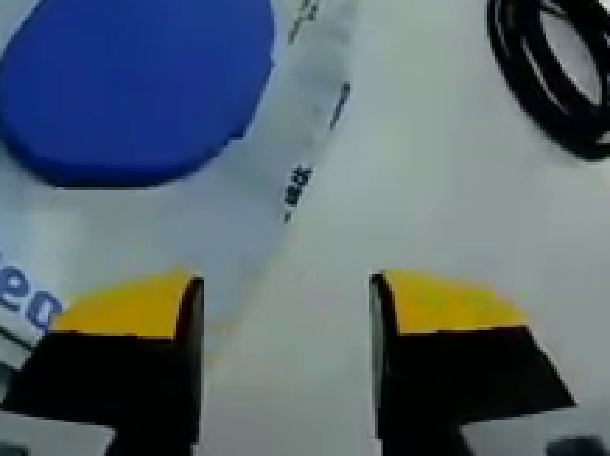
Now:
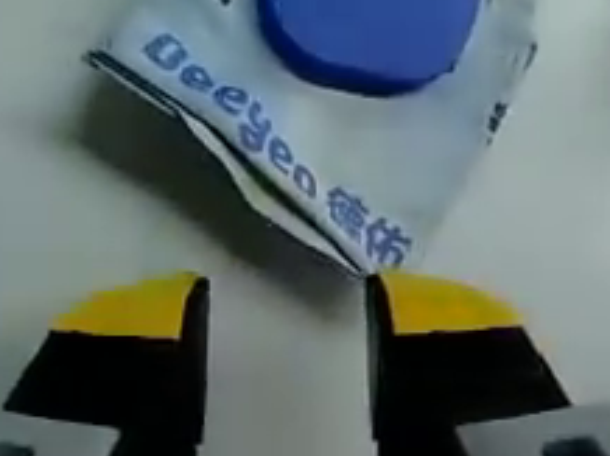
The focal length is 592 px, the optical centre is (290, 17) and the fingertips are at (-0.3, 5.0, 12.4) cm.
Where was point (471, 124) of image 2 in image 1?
[267, 198]
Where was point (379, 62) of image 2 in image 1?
[138, 151]
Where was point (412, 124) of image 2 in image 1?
[193, 210]
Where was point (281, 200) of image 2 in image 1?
[14, 339]
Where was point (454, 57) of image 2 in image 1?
[244, 118]
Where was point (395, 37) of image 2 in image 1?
[162, 114]
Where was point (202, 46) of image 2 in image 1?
out of view
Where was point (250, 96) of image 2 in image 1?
out of view
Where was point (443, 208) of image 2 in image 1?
[238, 306]
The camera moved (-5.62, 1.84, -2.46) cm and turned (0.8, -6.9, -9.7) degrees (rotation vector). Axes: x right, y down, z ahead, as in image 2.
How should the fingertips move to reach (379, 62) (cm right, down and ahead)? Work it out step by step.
Same point in image 1: (138, 151)
Lens distortion: small
With the camera's turn undone = (138, 151) rotated by (-0.8, 6.9, 9.7) degrees = (191, 135)
Disparity in x = 191 − 379 = -188 px
Pixels from centre = 191 − 290 = -99 px
Depth = (focal length × move right − pixels from centre × move ahead) / disparity = (592 × (-5.62) − (-99) × (-2.46)) / (-188) = (-3327.04 − 243.54) / (-188) = -3570.58 / (-188) = 19.0 cm
Right of the camera = (x − centre x) × depth / focal length = (379 − 290) × 19.0 / 592 = 2.9 cm
Down from the camera = (y − centre y) × depth / focal length = (62 − 17) × 19.0 / 592 = 1.4 cm
Offset = (right, down, depth) − fingertips = (2.9, 1.4, 19.0) − (-0.3, 5.0, 12.4) = (3.2, -3.6, 6.6) cm
If I closed now, would that point be between the fingertips? no
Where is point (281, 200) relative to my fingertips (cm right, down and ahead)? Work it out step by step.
Same point in image 1: (14, 339)
Lens distortion: too large to triangulate
Estimated depth ≈ 13.7 cm
Right of the camera ≈ -0.2 cm
Down from the camera ≈ 4.4 cm
Offset = (right, down, depth) − fingertips = (-0.2, 4.4, 13.7) − (-0.3, 5.0, 12.4) = (0.1, -0.6, 1.3) cm
If I closed now, would that point be between the fingertips? maybe
